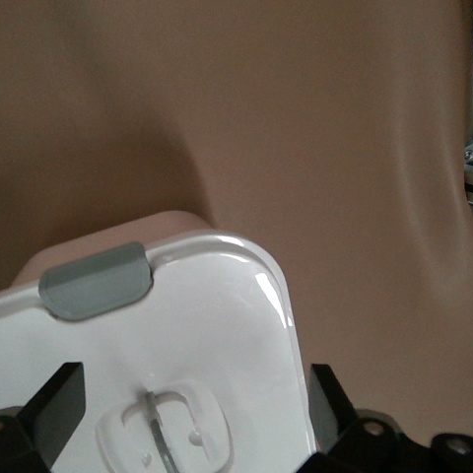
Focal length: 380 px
Measured from the camera, what are the coordinates of the white lid along x right, y down, z forward? Please use centimeters.
Answer:
(-0.9, 7.1, 26.6)
What is the position of the grey clip expressed in the camera frame? Axes: x right, y down, z forward. Answer in centimeters.
Answer:
(-8.0, 2.8, 22.4)
